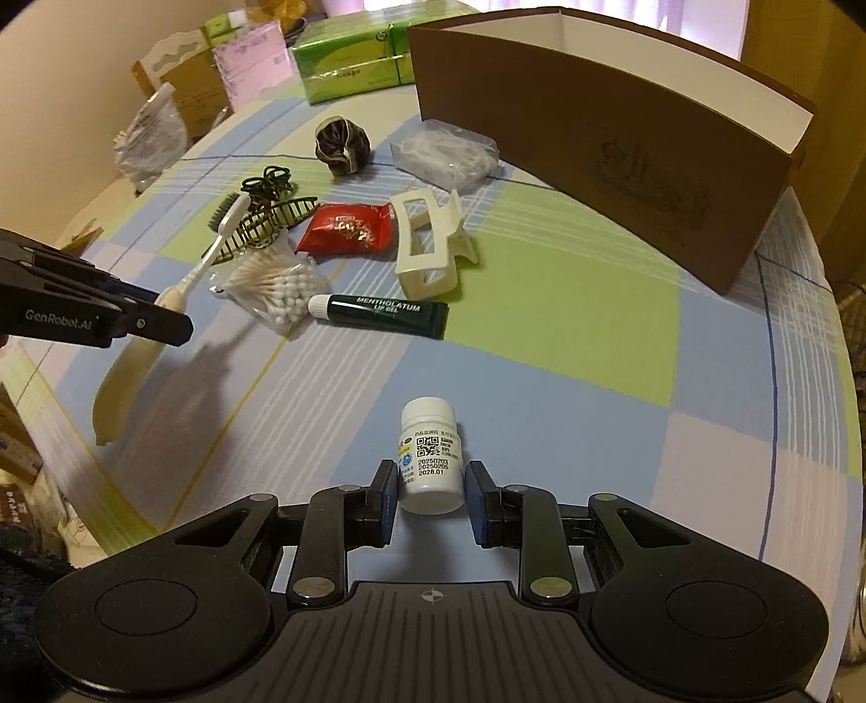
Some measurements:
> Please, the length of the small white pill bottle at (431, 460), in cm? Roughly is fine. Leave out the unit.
5
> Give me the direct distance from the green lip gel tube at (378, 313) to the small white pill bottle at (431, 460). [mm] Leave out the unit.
113
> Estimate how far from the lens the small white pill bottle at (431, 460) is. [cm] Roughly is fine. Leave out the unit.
14
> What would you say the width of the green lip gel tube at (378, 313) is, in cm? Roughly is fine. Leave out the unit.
2
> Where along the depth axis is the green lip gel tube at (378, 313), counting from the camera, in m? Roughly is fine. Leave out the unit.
0.23
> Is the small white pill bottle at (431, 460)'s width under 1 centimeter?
no
